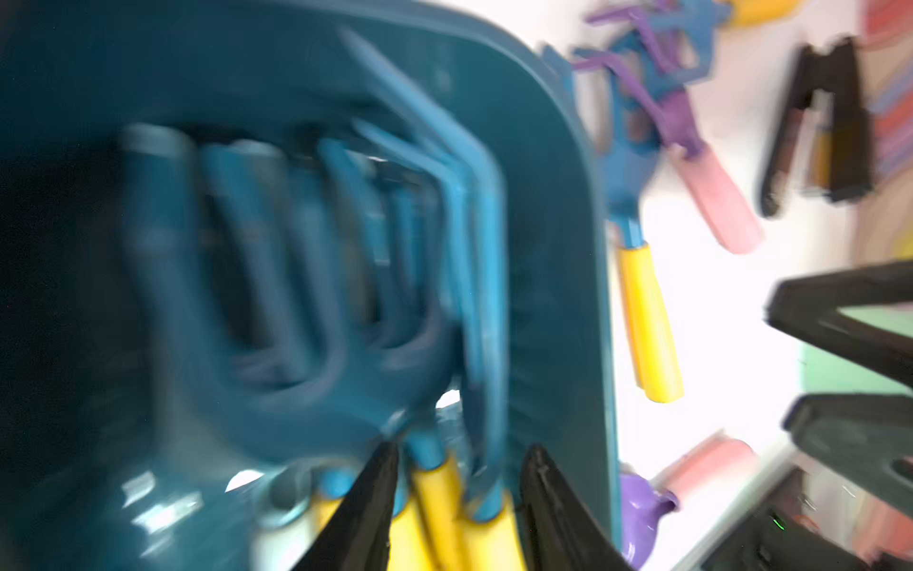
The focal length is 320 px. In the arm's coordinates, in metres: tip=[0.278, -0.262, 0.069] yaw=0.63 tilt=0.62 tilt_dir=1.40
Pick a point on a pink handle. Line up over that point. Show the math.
Pink handle: at (724, 207)
Going straight down, the gripper lands at: (403, 396)
Gap right in the image ≈ 0.239 m
Gap up in the image ≈ 0.094 m
Image right, in the arm's axes = (cos(yaw), sin(yaw)) = (cos(0.63), sin(0.63)) = (0.808, 0.589)
Image up, in the arm's axes = (-sin(yaw), cos(yaw)) = (-0.589, 0.808)
Move = gap right · image right + gap up · image up = 0.239 · (0.808, 0.589) + 0.094 · (-0.589, 0.808) = (0.138, 0.217) m
New position = tip + move = (0.278, -0.262) + (0.138, 0.217) = (0.416, -0.045) m
Distance to move = √(0.138² + 0.217²) = 0.257 m
Lined up already (within 0.02 m)? 0.257 ≥ 0.02, so no
